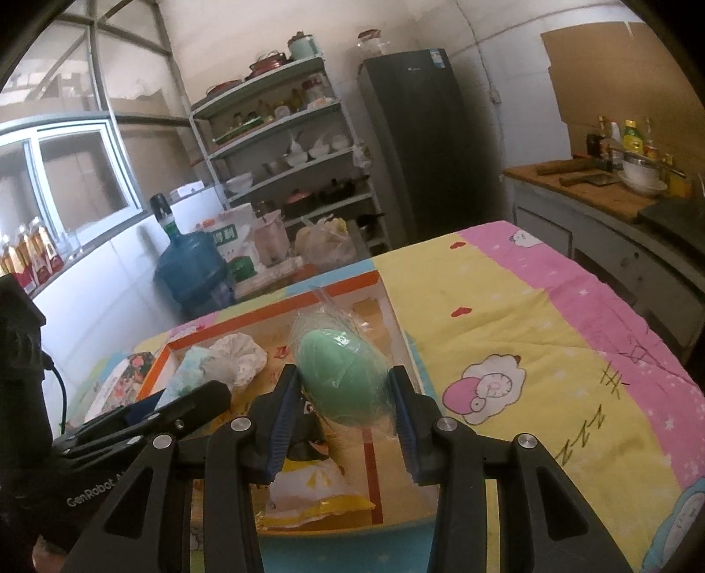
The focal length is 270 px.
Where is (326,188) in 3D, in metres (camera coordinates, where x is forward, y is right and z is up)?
(1.815, -0.144, 0.805)

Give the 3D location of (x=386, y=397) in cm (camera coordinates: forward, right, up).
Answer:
(10.6, 1.6, -3.9)

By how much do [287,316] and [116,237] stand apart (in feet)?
2.869

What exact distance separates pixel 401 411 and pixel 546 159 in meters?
1.631

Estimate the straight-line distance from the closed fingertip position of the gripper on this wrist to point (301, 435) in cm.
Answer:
4.9

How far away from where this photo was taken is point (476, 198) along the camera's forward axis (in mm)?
1615

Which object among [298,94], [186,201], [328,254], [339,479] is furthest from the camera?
[298,94]

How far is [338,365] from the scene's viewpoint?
0.103 metres

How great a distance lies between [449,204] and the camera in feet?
5.341

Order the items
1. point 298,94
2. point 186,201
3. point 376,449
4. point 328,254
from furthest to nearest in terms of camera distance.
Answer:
point 298,94, point 186,201, point 328,254, point 376,449

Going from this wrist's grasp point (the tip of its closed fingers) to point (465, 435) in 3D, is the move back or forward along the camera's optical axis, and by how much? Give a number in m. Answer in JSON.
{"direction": "back", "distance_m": 0.059}

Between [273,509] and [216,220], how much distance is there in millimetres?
1270

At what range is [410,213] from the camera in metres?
1.718

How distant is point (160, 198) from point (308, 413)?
1.008 m

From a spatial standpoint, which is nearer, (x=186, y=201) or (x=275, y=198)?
(x=186, y=201)

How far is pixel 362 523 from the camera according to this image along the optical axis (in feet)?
0.366

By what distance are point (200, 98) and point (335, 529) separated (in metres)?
2.526

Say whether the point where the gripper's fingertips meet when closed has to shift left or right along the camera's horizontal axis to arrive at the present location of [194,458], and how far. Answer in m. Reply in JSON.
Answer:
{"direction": "left", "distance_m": 0.046}

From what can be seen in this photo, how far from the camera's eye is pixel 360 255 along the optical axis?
3.382 feet

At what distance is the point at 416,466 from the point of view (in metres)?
0.066

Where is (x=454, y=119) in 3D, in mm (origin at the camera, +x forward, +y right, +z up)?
(1312, 666, 1132)

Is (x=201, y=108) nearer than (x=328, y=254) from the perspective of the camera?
No

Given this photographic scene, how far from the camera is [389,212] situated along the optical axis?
6.728ft

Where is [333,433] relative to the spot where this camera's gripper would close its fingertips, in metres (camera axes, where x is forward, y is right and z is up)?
(0.039, -0.010, -0.052)

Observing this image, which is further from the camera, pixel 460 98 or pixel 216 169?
pixel 216 169

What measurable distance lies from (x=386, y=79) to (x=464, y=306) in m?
1.622

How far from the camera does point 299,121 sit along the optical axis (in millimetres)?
1609
